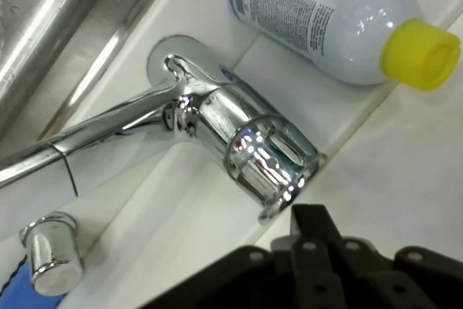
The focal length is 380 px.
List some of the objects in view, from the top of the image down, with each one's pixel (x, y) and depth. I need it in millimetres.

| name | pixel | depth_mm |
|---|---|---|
| white bottle | [359, 42] | 222 |
| metal cylinder | [268, 157] | 222 |
| metal cylinder | [55, 263] | 333 |

